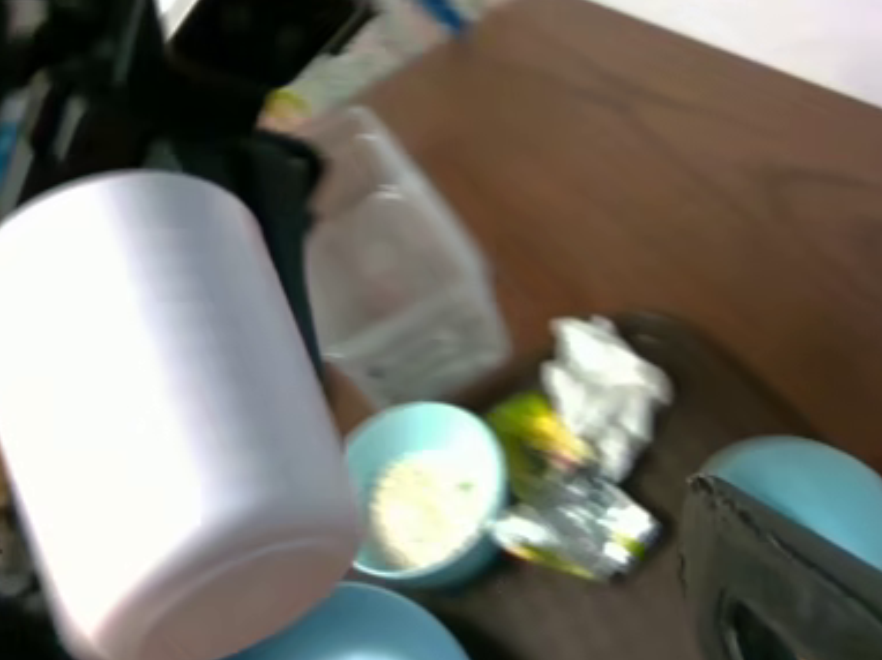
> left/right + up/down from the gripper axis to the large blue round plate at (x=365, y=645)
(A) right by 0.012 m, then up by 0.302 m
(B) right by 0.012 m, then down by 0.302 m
(B) right by 0.012 m, then down by 0.302 m
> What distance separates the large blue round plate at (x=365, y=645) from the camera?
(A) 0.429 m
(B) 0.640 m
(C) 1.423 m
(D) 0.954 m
(A) 0.429 m
